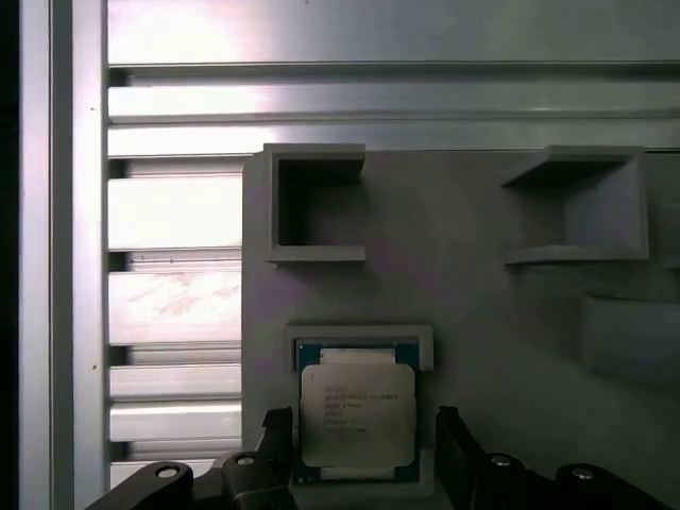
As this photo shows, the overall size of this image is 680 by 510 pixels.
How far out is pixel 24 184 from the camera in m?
0.177

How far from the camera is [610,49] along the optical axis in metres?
0.187

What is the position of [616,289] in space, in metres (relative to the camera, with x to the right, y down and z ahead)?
(0.118, 0.013, 0.177)

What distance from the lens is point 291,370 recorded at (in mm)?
160

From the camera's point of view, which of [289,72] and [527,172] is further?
[289,72]

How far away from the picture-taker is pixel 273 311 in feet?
0.567

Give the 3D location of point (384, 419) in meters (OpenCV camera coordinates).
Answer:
(0.017, 0.060, 0.157)

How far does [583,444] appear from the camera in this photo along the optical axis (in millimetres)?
174

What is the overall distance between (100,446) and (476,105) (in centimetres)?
21.8

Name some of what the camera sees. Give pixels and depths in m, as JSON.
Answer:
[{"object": "cpu", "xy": [356, 415], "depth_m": 0.156}, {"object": "grey fixture plate", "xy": [477, 296], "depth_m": 0.175}]

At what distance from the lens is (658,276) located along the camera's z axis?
17.8 cm

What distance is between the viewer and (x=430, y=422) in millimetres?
168

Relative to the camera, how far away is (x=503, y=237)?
176mm

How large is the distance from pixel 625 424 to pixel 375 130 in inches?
6.43

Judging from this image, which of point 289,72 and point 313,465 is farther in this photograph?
point 289,72

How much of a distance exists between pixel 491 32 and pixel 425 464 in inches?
7.27

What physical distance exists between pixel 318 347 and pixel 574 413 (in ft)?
0.366
